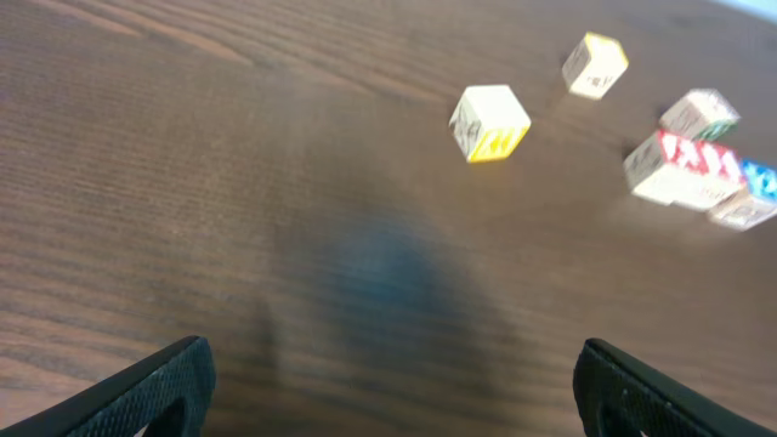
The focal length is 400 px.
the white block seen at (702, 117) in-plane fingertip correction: Right by 8.8 inches and up by 0.6 inches.
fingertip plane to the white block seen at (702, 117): 8.4 inches.
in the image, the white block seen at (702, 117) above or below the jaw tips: Above.
